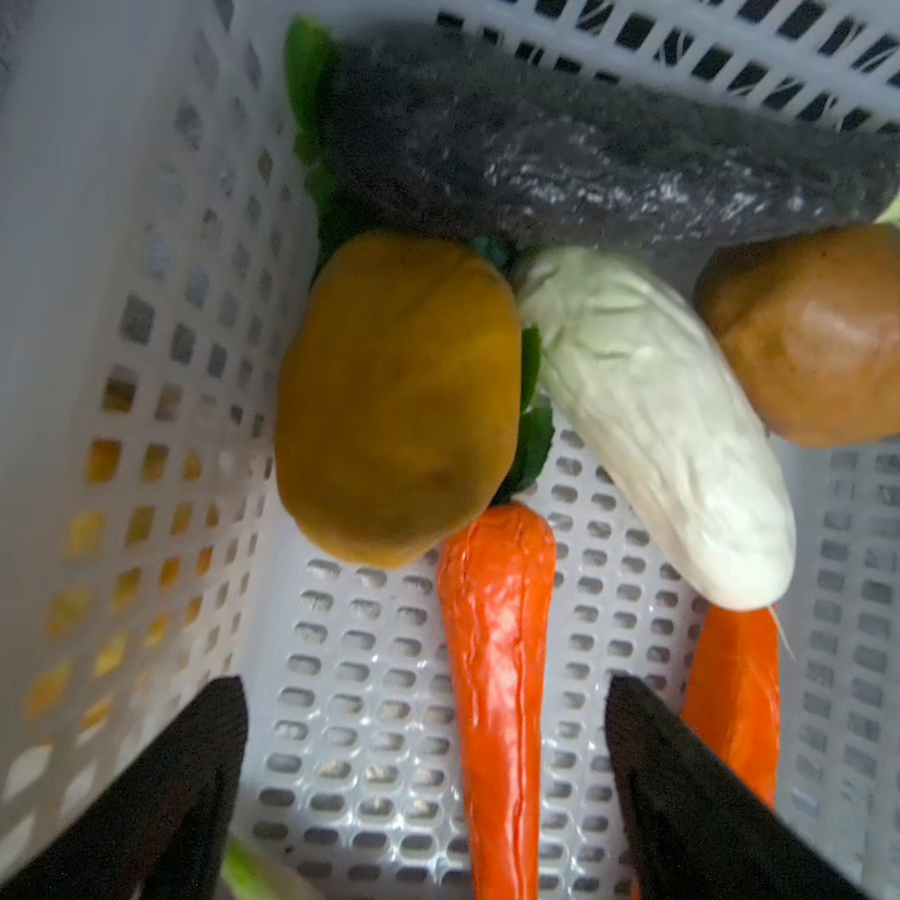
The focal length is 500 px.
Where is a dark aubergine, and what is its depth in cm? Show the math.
Pixel: (469, 142)
Endpoints: (323, 106), (839, 225)
Size in the image = √((839 − 323)² + (225 − 106)²) = 530 px
Physical size ≈ 12.4 cm
Depth = focal length × physical size / size in the image = 500 × 12.4 / 530 = 11.7 cm
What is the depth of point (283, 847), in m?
0.151
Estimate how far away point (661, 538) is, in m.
0.157
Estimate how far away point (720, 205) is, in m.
0.115
